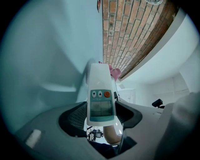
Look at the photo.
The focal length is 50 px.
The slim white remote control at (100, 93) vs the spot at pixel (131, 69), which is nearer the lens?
the slim white remote control at (100, 93)
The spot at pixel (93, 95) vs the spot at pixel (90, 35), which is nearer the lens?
the spot at pixel (93, 95)
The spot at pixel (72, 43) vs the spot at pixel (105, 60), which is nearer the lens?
the spot at pixel (72, 43)
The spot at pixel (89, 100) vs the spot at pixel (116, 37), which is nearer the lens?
the spot at pixel (89, 100)
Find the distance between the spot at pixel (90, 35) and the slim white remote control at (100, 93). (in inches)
about 8 inches
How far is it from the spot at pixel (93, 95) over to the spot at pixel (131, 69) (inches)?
about 46 inches
